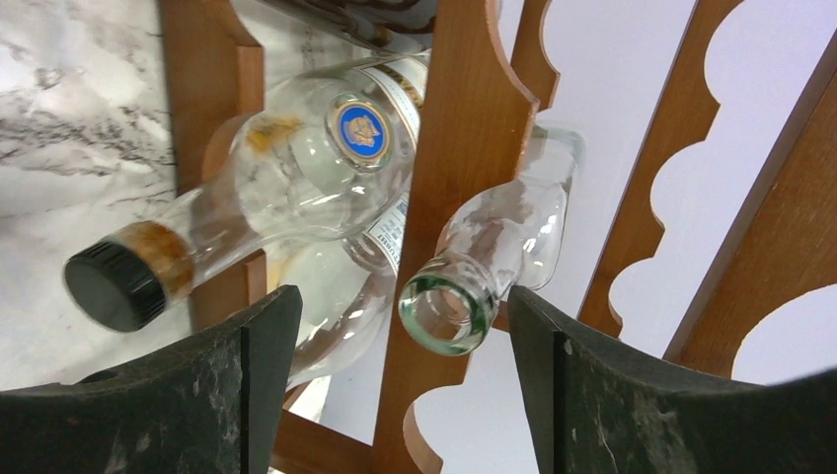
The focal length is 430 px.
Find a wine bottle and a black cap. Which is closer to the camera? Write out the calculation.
Wine bottle: pixel (312, 177), depth ≈ 19.8 cm
Black cap: pixel (114, 286), depth ≈ 12.0 cm
Compare the depths: 12.0 < 19.8
Closer: black cap
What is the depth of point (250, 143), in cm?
23.3
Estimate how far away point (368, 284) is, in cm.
32.4
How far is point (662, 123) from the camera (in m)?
0.305
